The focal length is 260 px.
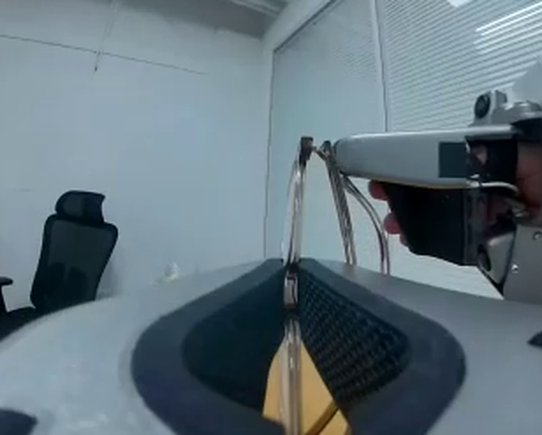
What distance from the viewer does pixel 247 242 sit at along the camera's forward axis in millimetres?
2140

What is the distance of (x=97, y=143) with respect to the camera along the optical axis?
1.647 meters

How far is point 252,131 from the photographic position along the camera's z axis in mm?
2071

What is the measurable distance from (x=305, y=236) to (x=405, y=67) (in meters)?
1.021

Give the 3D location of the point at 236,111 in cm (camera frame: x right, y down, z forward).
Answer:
(-29.0, -84.1, 201.7)

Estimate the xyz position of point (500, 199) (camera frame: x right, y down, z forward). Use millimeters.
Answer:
(136, -1, 130)

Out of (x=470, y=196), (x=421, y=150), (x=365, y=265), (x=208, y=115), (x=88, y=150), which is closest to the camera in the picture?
(x=421, y=150)

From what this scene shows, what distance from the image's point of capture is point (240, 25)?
6.424 ft

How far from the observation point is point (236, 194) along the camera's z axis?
6.824 feet

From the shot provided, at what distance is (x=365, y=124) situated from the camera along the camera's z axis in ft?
3.550

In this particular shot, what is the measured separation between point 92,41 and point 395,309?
7.728 ft

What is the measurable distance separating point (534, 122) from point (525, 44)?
83.2cm

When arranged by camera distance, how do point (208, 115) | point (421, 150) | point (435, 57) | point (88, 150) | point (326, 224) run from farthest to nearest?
1. point (208, 115)
2. point (88, 150)
3. point (326, 224)
4. point (435, 57)
5. point (421, 150)

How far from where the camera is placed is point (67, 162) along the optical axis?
1.581m

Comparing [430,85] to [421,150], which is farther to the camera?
[430,85]

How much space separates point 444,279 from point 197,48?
7.328 ft

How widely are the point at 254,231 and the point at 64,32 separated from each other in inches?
84.25

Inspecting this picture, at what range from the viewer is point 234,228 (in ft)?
6.901

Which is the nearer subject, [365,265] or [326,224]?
[365,265]

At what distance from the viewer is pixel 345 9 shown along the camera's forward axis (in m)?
1.097

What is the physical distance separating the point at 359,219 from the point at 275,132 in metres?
0.995

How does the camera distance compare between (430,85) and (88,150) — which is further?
(88,150)

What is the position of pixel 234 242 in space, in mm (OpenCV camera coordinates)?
(-278, 194, 2118)
